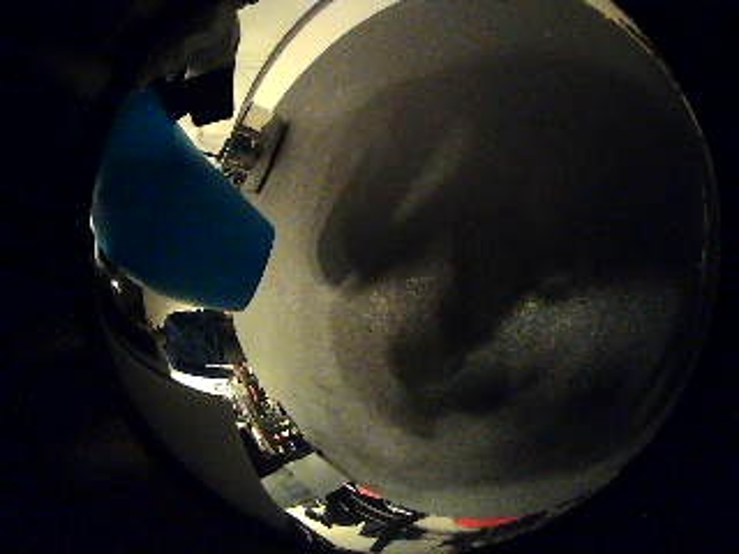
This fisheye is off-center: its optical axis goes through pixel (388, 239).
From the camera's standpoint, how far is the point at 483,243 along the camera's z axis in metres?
0.06

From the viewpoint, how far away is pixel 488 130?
2.65 inches

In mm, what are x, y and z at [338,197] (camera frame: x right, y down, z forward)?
(-44, -26, 116)

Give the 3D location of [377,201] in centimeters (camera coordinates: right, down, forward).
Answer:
(-1.3, -1.8, 9.5)

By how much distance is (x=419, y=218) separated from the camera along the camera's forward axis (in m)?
0.08

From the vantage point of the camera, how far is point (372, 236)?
93 millimetres

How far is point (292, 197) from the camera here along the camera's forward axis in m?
0.16

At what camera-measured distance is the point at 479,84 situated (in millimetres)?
72

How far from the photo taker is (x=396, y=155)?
0.09 metres

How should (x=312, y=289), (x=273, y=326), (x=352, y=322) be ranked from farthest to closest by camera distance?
1. (x=273, y=326)
2. (x=312, y=289)
3. (x=352, y=322)

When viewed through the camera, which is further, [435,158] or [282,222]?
[282,222]

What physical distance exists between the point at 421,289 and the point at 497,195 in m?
0.05

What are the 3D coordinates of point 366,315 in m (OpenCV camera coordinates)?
(-0.019, 0.042, 0.088)

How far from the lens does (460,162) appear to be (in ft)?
0.24

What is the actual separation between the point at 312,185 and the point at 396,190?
0.304 ft

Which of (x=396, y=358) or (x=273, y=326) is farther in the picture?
(x=273, y=326)

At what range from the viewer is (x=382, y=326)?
0.08m

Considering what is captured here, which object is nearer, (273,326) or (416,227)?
(416,227)

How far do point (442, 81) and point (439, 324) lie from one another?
133 mm

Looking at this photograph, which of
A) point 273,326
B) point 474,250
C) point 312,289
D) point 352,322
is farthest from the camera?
point 273,326

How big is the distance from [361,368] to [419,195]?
0.327ft

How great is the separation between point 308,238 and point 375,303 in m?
0.08

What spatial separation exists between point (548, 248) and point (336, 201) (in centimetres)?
12.0
